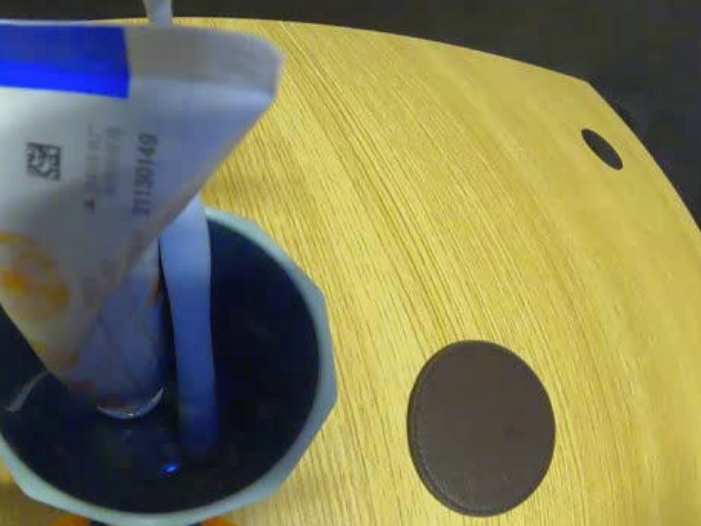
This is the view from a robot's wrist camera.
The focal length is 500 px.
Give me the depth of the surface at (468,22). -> 43.6 centimetres
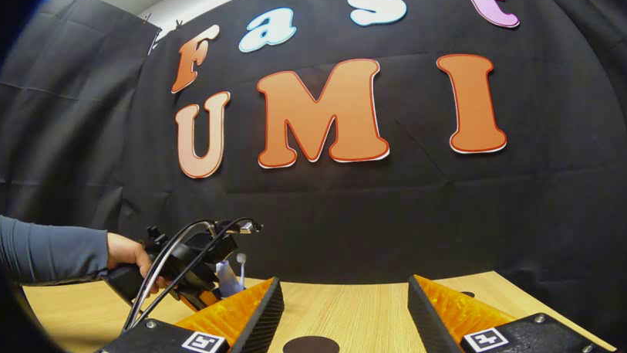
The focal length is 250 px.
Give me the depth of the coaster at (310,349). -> 31.3 centimetres
